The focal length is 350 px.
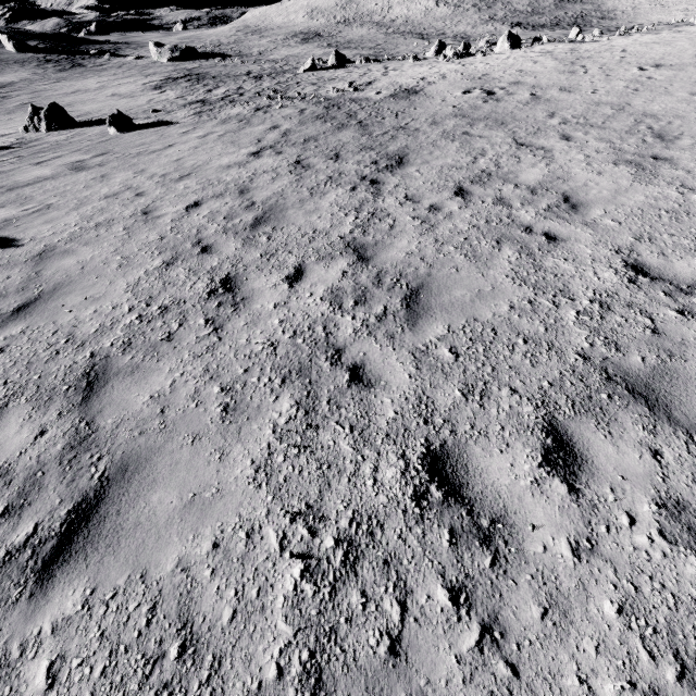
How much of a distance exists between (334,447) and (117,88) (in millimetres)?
41862

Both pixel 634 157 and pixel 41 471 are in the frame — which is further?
pixel 634 157

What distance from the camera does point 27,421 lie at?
3.75 metres

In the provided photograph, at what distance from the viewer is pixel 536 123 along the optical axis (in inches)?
390

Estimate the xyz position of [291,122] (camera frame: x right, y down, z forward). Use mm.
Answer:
(-2181, -8789, 13555)

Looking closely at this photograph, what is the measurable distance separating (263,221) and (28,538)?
5829mm

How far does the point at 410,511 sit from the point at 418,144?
10.0m

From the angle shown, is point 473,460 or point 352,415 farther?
point 352,415

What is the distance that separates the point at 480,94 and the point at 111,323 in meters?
15.5

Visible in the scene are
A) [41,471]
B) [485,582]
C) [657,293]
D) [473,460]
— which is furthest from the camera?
[657,293]

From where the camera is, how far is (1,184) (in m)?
10.5

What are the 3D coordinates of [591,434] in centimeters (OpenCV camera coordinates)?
(218, 77, 312)

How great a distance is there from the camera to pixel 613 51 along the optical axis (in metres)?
15.5

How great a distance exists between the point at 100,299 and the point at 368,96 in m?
16.3

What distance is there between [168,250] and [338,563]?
596 centimetres

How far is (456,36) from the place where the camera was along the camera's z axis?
54781 millimetres

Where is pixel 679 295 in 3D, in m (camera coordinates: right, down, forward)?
(4.05, -0.64, 4.25)

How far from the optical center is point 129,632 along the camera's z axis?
2398 mm

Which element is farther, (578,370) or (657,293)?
(657,293)

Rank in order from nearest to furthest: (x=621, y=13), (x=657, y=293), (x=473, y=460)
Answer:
(x=473, y=460), (x=657, y=293), (x=621, y=13)

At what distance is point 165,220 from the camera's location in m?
7.32

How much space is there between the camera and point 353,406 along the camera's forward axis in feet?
11.7

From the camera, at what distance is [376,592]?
8.03 feet
